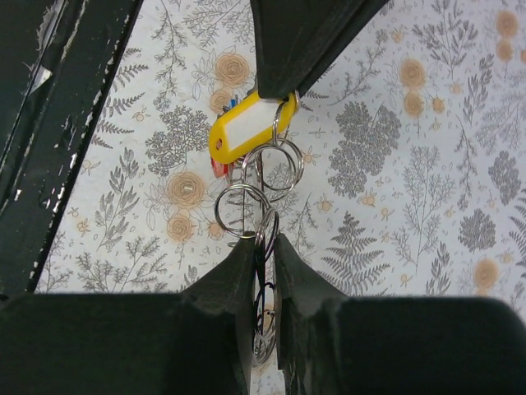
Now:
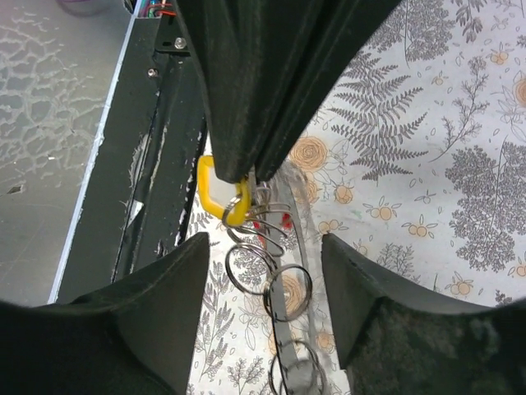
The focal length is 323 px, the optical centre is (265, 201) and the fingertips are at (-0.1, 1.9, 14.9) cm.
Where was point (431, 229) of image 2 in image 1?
[315, 158]
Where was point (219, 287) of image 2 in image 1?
[128, 172]
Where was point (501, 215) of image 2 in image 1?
[364, 158]
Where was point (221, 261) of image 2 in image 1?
[133, 149]
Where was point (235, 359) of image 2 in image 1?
[134, 236]
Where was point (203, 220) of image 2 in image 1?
[119, 106]
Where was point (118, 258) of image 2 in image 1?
[16, 124]
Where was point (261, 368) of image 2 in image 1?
[157, 245]
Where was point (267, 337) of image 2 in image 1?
[166, 221]
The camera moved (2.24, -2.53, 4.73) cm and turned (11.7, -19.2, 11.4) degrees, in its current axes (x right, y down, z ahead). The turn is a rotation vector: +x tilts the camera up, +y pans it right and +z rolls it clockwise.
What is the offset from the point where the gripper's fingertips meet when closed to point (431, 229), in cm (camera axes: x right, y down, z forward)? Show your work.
Same point in image 1: (315, 158)
Lens distortion: small
Corrected for the turn = (315, 158) rotated by (-11.7, 19.2, -11.4) degrees = (431, 202)
Shift in y = 202 - 229 = -27 px
Pixels from centre = 202 - 201 = 1 px
Depth = (focal length * move down - pixels from centre * move ahead) / shift = (323 * (-2.53) - 1 * 4.73) / (-27) = (-817.19 - 4.73) / (-27) = -821.92 / (-27) = 30.4 cm
Right of the camera ≈ 15.8 cm
Down from the camera ≈ 2.7 cm
From the fingertips = (right, down, depth) - fingertips = (15.8, 2.7, 30.4) - (-0.1, 1.9, 14.9) = (15.9, 0.8, 15.5) cm
Is that point where the fingertips would close? no
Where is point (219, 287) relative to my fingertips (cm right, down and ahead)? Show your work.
Same point in image 1: (128, 172)
Lens distortion: small
Corrected for the turn = (128, 172) rotated by (-11.7, 19.2, -11.4) degrees = (246, 254)
Shift in y = 254 - 287 = -33 px
Pixels from centre = 254 - 201 = 53 px
Depth = (focal length * move down - pixels from centre * move ahead) / shift = (323 * (-2.53) - 53 * 4.73) / (-33) = (-817.19 - 250.69) / (-33) = -1067.88 / (-33) = 32.4 cm
Right of the camera = (x - centre x) * depth / focal length = (219 - 265) * 32.4 / 323 = -4.6 cm
Down from the camera = (y - centre y) * depth / focal length = (287 - 201) * 32.4 / 323 = 8.6 cm
From the fingertips = (right, down, depth) - fingertips = (-4.6, 8.6, 32.4) - (-0.1, 1.9, 14.9) = (-4.5, 6.7, 17.5) cm
Is that point where the fingertips would close? no
